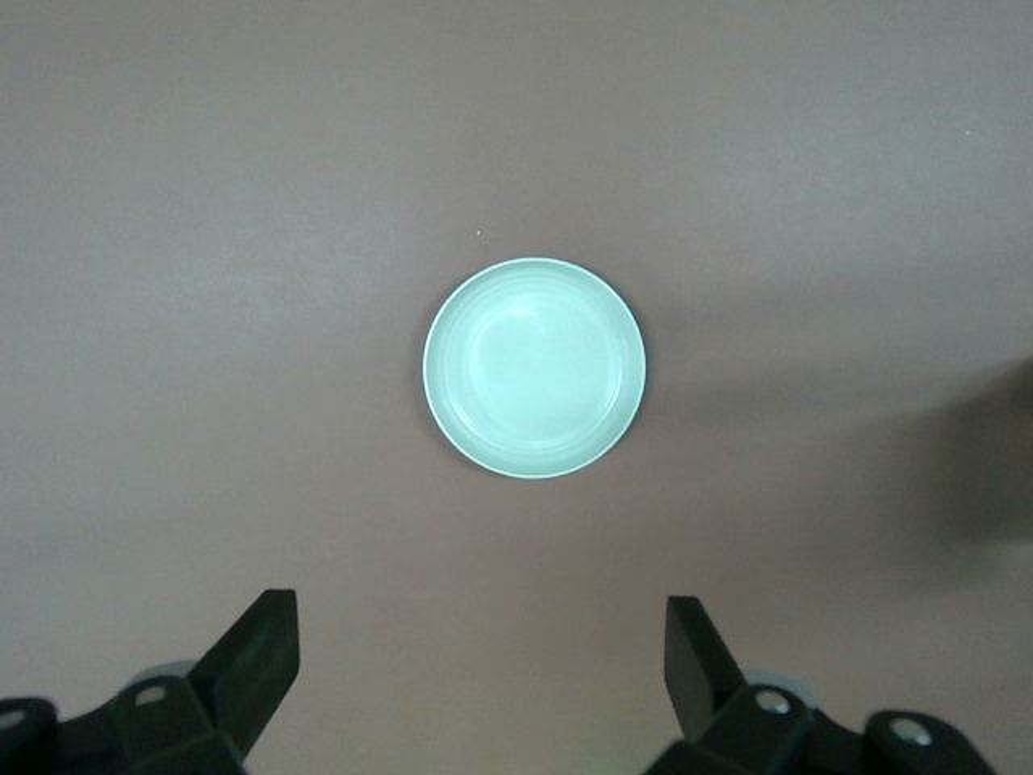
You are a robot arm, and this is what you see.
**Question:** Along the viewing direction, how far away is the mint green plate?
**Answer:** The image puts the mint green plate at a depth of 0.541 meters.

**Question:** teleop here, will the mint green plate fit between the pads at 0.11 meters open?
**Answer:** No.

